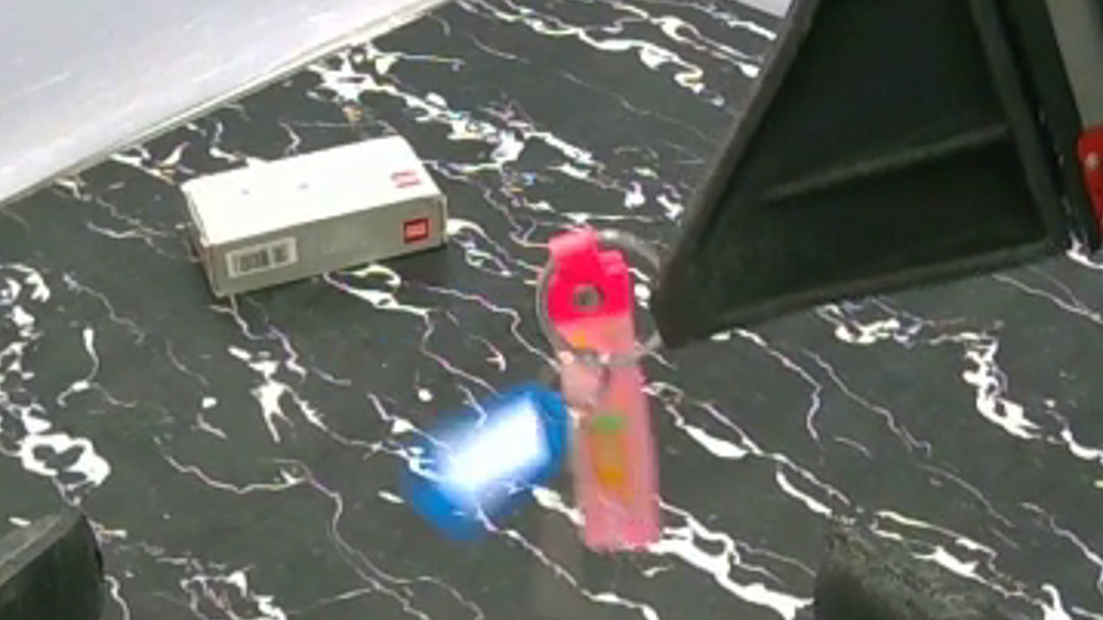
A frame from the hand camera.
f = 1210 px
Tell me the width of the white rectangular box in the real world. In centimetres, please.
5.9 centimeters
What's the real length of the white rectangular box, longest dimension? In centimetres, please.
11.4 centimeters
